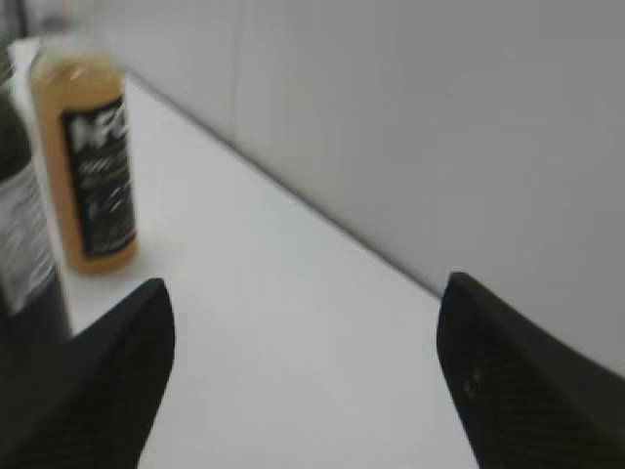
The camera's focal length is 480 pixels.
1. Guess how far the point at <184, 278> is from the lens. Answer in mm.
325 mm
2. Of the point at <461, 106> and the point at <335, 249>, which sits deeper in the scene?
The point at <335, 249>
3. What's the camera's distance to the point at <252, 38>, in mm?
465 mm
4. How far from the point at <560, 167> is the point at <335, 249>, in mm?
163 mm
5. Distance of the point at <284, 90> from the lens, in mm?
453 mm
